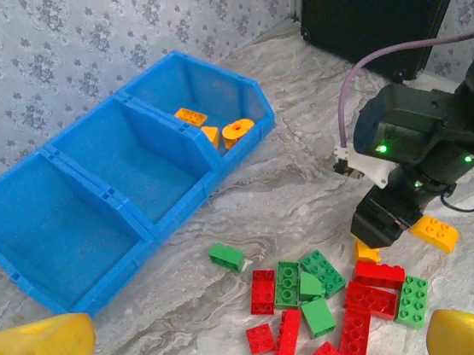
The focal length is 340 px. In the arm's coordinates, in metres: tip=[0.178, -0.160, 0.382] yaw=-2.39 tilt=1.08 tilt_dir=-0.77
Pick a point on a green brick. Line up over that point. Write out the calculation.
Green brick: pixel (413, 299)
Spot straight below the gripper: below the picture
Error right in the picture ≈ 0.175 m
Error up in the picture ≈ 0.133 m
Picture right, in the arm's axes = (cos(yaw), sin(yaw)) = (cos(-2.39), sin(-2.39)) = (-0.731, -0.683)
Picture up, in the arm's axes = (-sin(yaw), cos(yaw)) = (0.683, -0.731)
Move = error right × picture right + error up × picture up = 0.175 × (-0.731, -0.683) + 0.133 × (0.683, -0.731) = (-0.037, -0.217) m
Goal = tip + move = (0.178, -0.160) + (-0.037, -0.217) = (0.141, -0.377) m
Length of the move = √((-0.037)² + (-0.217)²) = 0.220 m
Lined up before the move (within 0.02 m)? 0.220 ≥ 0.02, so no
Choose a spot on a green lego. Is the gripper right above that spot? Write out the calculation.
Green lego: pixel (320, 320)
Spot straight below the gripper: below the picture
Error right in the picture ≈ 0.050 m
Error up in the picture ≈ 0.104 m
Picture right, in the arm's axes = (cos(yaw), sin(yaw)) = (cos(-2.39), sin(-2.39)) = (-0.731, -0.683)
Picture up, in the arm's axes = (-sin(yaw), cos(yaw)) = (0.683, -0.731)
Move = error right × picture right + error up × picture up = 0.050 × (-0.731, -0.683) + 0.104 × (0.683, -0.731) = (0.034, -0.110) m
Goal = tip + move = (0.178, -0.160) + (0.034, -0.110) = (0.212, -0.270) m
Length of the move = √(0.034² + (-0.110)²) = 0.115 m
Lined up (within 0.02 m)? 0.115 ≥ 0.02, so no
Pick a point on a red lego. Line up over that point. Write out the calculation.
Red lego: pixel (387, 276)
Spot straight below the gripper: below the picture
Error right in the picture ≈ 0.144 m
Error up in the picture ≈ 0.160 m
Picture right, in the arm's axes = (cos(yaw), sin(yaw)) = (cos(-2.39), sin(-2.39)) = (-0.731, -0.683)
Picture up, in the arm's axes = (-sin(yaw), cos(yaw)) = (0.683, -0.731)
Move = error right × picture right + error up × picture up = 0.144 × (-0.731, -0.683) + 0.160 × (0.683, -0.731) = (0.004, -0.215) m
Goal = tip + move = (0.178, -0.160) + (0.004, -0.215) = (0.182, -0.375) m
Length of the move = √(0.004² + (-0.215)²) = 0.215 m
Lined up before the move (within 0.02 m)? 0.215 ≥ 0.02, so no
